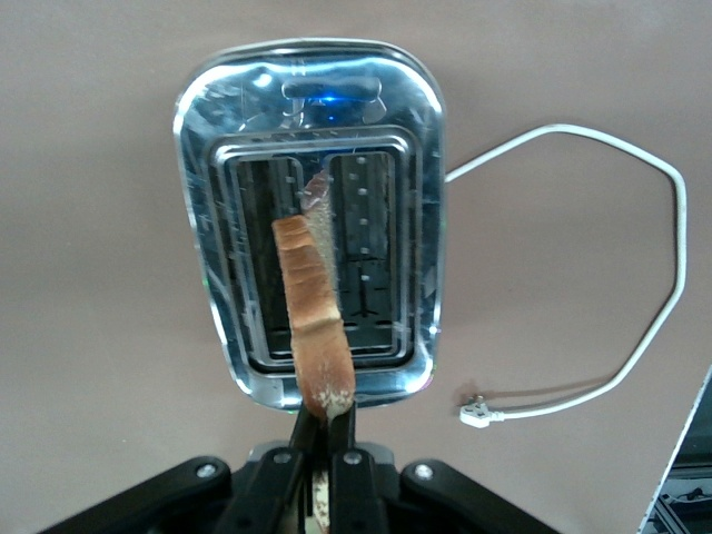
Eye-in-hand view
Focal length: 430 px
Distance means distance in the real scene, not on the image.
The Euclidean distance from the spot at [378, 466] to the spot at [114, 446] measures 599 millimeters.
The distance from the camera to the spot at [436, 482] comes out to 104 millimeters.
The spot at [150, 327] and the spot at [436, 482] sit about 470 millimeters from each other.
The spot at [189, 401] appears at a camera distance of 548 millimeters.
Looking through the camera, the spot at [114, 446] is about 579 millimeters away.
